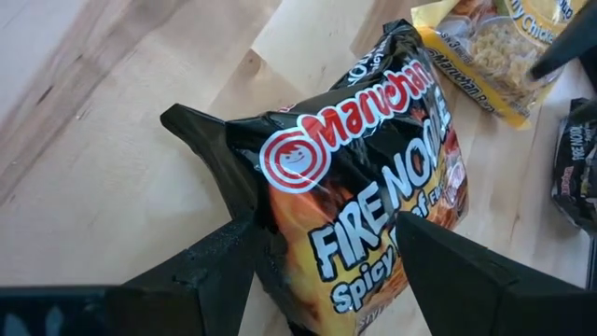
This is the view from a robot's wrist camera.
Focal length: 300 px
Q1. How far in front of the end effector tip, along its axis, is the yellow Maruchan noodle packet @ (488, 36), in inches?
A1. 4.3 in.

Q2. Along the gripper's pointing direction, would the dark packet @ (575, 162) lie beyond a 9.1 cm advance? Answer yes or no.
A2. Yes.

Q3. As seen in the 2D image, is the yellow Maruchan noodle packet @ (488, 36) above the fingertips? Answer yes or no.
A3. Yes.

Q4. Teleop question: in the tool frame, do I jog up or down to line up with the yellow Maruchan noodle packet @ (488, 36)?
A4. Up.

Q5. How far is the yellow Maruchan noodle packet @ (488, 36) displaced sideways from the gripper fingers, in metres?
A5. 0.107 m right.

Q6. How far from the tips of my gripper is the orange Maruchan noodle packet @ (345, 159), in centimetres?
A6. 2.5 cm.

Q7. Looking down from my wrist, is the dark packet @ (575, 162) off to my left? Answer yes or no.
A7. No.

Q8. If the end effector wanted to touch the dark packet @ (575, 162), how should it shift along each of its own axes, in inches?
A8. 10.2 in right, 1.5 in down, 7.3 in forward.

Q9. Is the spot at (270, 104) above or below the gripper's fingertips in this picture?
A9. Above.

